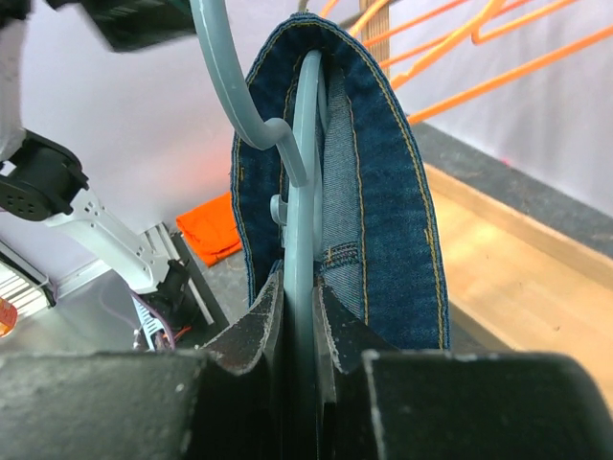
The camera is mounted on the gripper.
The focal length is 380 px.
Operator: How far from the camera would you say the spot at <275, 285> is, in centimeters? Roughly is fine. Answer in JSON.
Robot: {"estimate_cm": 13}
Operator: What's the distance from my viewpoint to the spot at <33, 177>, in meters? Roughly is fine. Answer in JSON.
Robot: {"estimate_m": 0.45}
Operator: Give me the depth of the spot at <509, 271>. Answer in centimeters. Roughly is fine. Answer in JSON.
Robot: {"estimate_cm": 67}
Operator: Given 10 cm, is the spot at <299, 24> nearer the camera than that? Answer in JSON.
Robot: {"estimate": false}
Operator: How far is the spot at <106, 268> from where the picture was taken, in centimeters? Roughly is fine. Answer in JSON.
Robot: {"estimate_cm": 90}
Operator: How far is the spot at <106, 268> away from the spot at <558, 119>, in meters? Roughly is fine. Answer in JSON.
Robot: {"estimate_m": 1.03}
